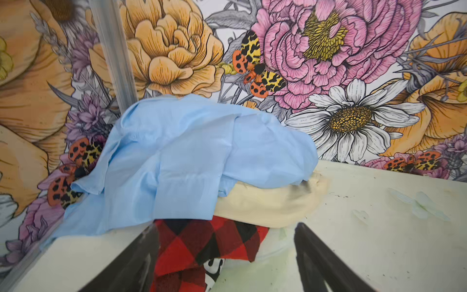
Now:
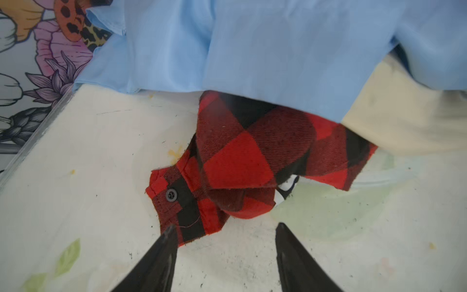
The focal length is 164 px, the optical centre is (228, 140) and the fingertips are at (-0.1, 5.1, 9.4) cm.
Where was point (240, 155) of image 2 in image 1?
[174, 251]
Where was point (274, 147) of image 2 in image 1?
[193, 241]
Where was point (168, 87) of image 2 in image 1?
[132, 223]
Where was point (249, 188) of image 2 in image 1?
[181, 271]
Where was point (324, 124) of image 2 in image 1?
[217, 221]
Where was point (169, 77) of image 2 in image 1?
[133, 216]
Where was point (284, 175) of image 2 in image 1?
[201, 256]
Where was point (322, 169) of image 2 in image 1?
[227, 248]
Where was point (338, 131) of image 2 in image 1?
[228, 223]
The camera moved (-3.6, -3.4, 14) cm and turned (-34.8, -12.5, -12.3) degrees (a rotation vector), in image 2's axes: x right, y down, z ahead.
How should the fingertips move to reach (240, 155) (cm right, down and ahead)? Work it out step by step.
In image 1: (174, 251)
Lens distortion: small
Corrected for the turn = (174, 251) rotated by (34.8, 12.5, 12.3) degrees = (209, 129)
Shift in x = 209 - 240 = -31 px
Pixels from centre = 209 - 228 = -19 px
Depth = (focal length * move right - pixels from centre * move ahead) / shift = (164 * (-3.6) - (-19) * 14) / (-31) = (-590.4 - (-266)) / (-31) = -324.4 / (-31) = 10.5 cm
Right of the camera ≈ 0.8 cm
Down from the camera ≈ 0.8 cm
Offset = (right, down, depth) - fingertips = (0.8, 0.8, 10.5) - (-0.1, 5.1, 9.4) = (0.9, -4.3, 1.1) cm
Between the fingers? no
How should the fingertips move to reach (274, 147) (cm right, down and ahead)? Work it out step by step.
In image 1: (193, 241)
Lens distortion: small
Corrected for the turn = (193, 241) rotated by (34.8, 12.5, 12.3) degrees = (225, 126)
Shift in x = 225 - 274 = -49 px
Pixels from centre = 225 - 228 = -3 px
Depth = (focal length * move right - pixels from centre * move ahead) / shift = (164 * (-3.6) - (-3) * 14) / (-49) = (-590.4 - (-42)) / (-49) = -548.4 / (-49) = 11.2 cm
Right of the camera = (x - centre x) * depth / focal length = (274 - 228) * 11.2 / 164 = 3.1 cm
Down from the camera = (y - centre y) * depth / focal length = (147 - 140) * 11.2 / 164 = 0.5 cm
Offset = (right, down, depth) - fingertips = (3.1, 0.5, 11.2) - (-0.1, 5.1, 9.4) = (3.2, -4.6, 1.8) cm
Between the fingers? no
